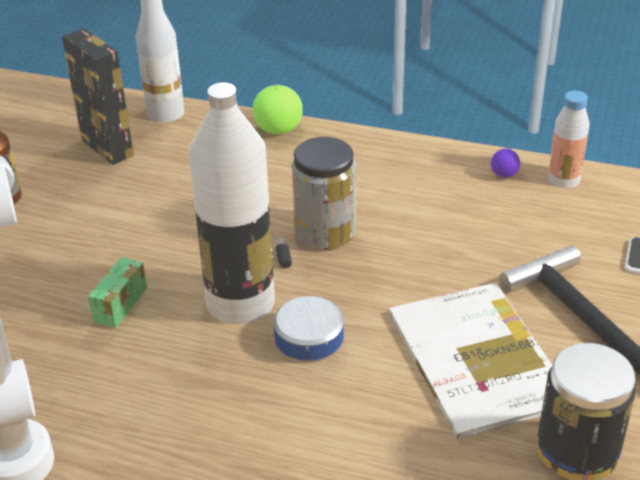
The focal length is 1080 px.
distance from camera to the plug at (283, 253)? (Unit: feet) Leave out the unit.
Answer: 4.7
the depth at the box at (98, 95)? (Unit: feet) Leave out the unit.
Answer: 5.1
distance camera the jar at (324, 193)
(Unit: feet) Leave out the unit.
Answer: 4.5
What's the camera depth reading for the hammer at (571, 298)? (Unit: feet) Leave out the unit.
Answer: 4.4
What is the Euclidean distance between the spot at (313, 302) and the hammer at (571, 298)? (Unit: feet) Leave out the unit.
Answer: 1.0
